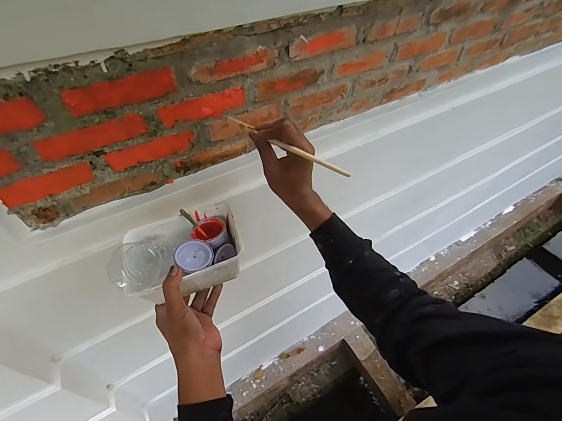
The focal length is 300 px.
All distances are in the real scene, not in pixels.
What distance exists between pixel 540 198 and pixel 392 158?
1.09 m

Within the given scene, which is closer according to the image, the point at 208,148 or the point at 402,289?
the point at 402,289

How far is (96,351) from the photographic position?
89.6 cm

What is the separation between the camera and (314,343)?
1.64 m

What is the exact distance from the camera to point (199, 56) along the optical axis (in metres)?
0.47

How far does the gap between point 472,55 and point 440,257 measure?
1.41m

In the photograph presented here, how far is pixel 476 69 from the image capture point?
87.0 cm

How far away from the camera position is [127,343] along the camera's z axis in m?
0.98

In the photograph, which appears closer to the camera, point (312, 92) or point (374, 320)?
point (374, 320)

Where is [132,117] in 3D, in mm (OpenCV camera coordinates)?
(-236, -149, 482)

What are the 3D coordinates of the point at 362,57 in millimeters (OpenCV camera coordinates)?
(171, -322, 637)

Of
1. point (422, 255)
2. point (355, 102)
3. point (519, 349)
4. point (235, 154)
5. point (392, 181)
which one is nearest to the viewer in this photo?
point (519, 349)

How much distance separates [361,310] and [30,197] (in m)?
0.55

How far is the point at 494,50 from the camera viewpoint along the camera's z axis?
85.0cm

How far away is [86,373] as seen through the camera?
86.1 centimetres

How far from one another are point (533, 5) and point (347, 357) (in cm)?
163.5

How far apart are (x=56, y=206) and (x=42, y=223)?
4.1cm

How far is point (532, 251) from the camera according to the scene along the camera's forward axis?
2252mm

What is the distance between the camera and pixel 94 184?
20.58 inches

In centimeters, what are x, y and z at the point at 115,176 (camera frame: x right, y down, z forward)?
(-29.2, -6.0, 53.3)

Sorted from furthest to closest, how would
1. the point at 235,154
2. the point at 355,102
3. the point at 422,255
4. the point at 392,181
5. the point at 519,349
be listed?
1. the point at 392,181
2. the point at 422,255
3. the point at 355,102
4. the point at 235,154
5. the point at 519,349

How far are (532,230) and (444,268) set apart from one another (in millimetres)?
796

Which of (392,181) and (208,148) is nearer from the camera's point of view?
(208,148)
